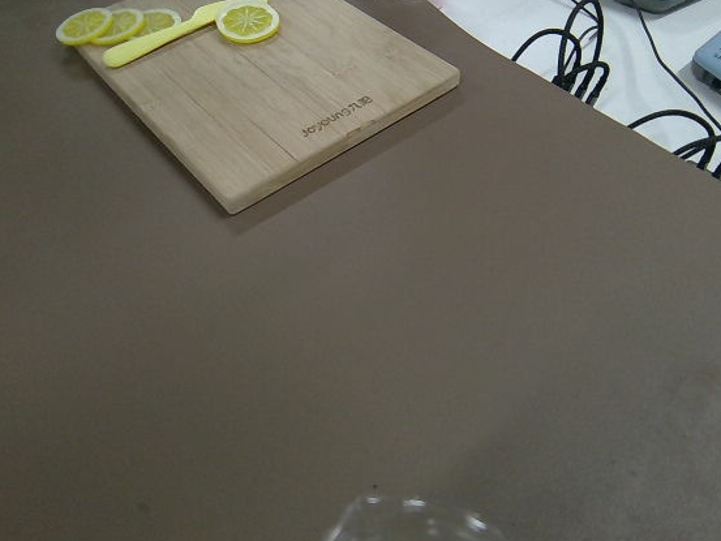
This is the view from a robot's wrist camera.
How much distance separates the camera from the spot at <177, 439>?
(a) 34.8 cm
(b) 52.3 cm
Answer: (a)
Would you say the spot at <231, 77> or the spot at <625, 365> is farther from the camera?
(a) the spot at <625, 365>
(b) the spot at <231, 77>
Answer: (b)
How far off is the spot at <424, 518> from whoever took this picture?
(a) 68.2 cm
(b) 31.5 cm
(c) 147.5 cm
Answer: (b)
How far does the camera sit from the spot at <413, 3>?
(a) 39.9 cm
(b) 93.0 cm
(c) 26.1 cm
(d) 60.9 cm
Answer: (d)
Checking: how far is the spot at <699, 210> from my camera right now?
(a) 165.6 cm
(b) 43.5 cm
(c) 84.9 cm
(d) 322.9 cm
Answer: (b)
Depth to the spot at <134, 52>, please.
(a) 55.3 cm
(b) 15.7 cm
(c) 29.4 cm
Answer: (a)
